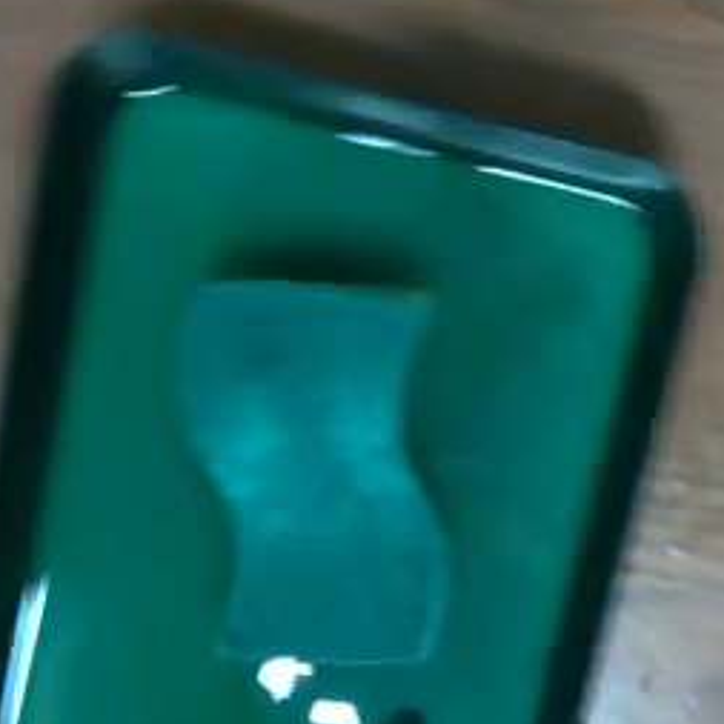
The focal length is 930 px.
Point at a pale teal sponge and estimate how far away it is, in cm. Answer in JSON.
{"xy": [319, 487], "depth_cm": 28.0}
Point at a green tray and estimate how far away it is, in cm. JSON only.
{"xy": [12, 628], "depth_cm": 29.8}
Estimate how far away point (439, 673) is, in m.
0.32
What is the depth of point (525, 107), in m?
0.30
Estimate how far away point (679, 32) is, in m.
0.30
